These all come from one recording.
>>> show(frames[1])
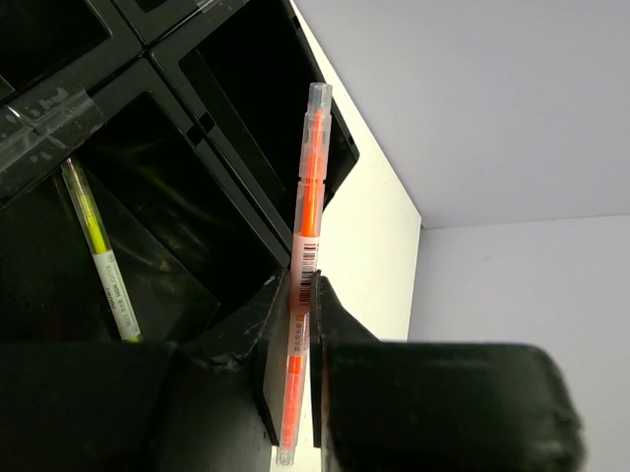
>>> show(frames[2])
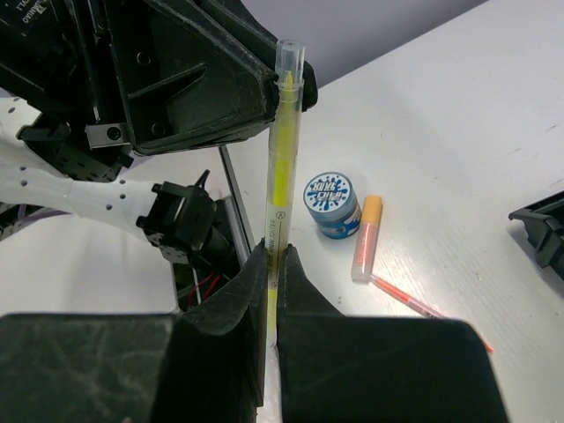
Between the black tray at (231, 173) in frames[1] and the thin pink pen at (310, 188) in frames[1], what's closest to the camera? The thin pink pen sits closer.
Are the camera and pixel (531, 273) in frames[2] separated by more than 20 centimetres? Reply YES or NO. YES
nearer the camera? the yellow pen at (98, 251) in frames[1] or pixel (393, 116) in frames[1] the yellow pen at (98, 251) in frames[1]
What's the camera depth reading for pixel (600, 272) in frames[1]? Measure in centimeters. 53.1 centimetres or so.
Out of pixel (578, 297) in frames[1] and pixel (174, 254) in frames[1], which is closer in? Pixel (174, 254) in frames[1], it seems.
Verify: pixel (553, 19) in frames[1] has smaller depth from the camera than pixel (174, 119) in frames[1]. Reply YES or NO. NO
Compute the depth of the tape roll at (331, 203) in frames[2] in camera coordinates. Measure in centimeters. 42.3 centimetres.
